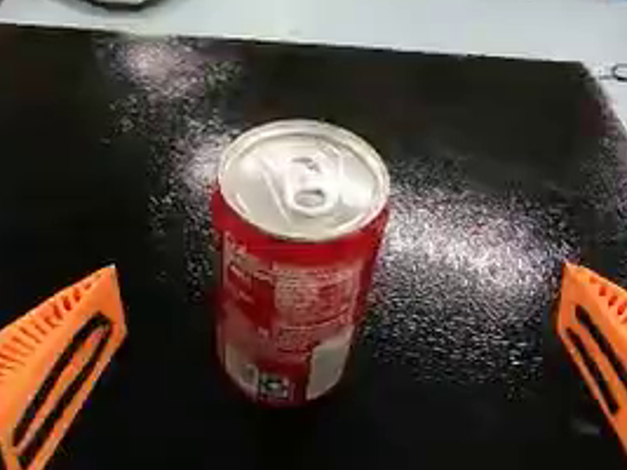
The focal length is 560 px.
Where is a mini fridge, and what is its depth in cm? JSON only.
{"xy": [459, 139], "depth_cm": 37.0}
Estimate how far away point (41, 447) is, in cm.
13.8
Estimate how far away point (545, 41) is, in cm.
230.6
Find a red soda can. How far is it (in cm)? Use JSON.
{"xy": [299, 278], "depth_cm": 16.9}
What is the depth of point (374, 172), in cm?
18.4
